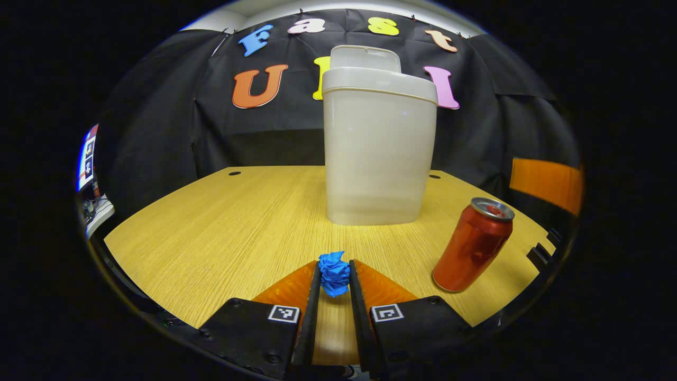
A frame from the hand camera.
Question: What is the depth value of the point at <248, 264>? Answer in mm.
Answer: I'd say 188 millimetres.

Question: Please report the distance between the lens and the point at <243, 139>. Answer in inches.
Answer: That's 26.6 inches.

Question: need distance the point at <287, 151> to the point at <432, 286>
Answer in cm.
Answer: It's about 73.3 centimetres.

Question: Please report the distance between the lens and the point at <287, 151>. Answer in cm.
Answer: 70.8 centimetres.

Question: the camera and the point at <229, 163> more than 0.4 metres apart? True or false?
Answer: true

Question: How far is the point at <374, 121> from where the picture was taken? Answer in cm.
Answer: It's 21.2 centimetres away.

